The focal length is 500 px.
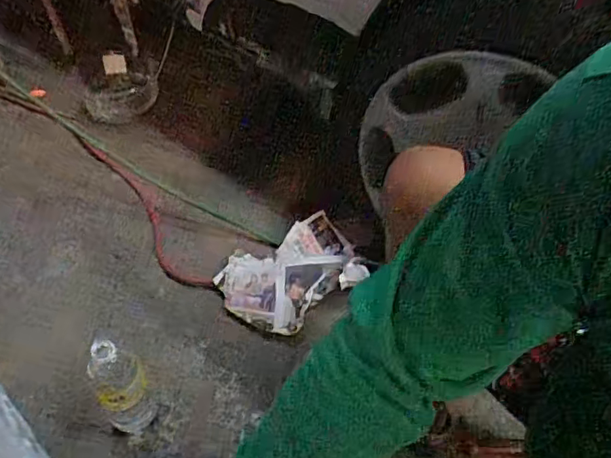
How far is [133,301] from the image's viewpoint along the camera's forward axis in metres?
1.056

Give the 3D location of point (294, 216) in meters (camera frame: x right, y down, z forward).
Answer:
(-0.026, -0.028, 1.164)

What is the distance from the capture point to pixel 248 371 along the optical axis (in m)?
0.961

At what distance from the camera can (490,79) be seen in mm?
765

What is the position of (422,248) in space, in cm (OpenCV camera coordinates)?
(8.7, 1.4, 37.2)

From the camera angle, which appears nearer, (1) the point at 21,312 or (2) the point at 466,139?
(2) the point at 466,139

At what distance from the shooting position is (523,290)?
377 millimetres

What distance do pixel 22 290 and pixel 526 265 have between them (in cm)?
100.8

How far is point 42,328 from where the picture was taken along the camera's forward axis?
1.016 m

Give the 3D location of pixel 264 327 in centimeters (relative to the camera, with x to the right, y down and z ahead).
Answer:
(-8.4, 20.0, 102.1)

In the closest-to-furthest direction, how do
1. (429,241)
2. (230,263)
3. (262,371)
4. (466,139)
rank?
(429,241), (466,139), (262,371), (230,263)

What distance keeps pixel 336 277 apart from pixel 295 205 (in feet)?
0.653

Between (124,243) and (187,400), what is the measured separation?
40.8 cm

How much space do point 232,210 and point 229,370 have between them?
37.8 centimetres

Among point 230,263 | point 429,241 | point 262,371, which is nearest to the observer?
point 429,241

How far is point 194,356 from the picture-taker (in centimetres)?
97.0

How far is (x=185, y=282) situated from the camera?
1158mm

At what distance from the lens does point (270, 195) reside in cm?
109.9

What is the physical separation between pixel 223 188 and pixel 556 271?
2.878ft

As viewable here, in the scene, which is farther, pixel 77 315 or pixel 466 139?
pixel 77 315

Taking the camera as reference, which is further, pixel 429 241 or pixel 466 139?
pixel 466 139

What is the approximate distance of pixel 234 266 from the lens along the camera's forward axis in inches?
43.36

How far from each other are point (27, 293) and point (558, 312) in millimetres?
1005
